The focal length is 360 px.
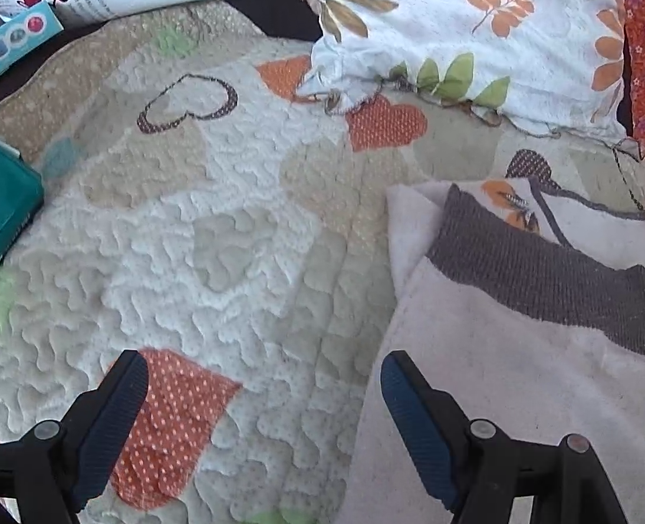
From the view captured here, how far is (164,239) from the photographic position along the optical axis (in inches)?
9.39

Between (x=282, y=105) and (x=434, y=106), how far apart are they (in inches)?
6.31

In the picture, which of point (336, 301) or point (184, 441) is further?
point (336, 301)

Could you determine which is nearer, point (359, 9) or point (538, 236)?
point (538, 236)

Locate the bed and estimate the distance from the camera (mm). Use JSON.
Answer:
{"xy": [211, 227], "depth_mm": 249}

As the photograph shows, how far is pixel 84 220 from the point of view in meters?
0.239

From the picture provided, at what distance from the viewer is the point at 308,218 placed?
0.829ft

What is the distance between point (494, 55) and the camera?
30.5 centimetres

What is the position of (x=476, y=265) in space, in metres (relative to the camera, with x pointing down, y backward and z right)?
(0.003, -0.227, 0.103)

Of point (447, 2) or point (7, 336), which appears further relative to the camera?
point (447, 2)

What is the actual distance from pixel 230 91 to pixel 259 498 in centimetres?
36.9

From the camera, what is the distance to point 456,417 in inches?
3.33

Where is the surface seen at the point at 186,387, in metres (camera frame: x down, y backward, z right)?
(0.070, -0.182, -0.074)

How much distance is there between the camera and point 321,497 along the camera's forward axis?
154 mm

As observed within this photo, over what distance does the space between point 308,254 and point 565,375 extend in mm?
192

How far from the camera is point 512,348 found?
19.8 centimetres

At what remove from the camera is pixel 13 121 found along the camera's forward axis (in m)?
0.257

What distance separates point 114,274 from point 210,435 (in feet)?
0.423
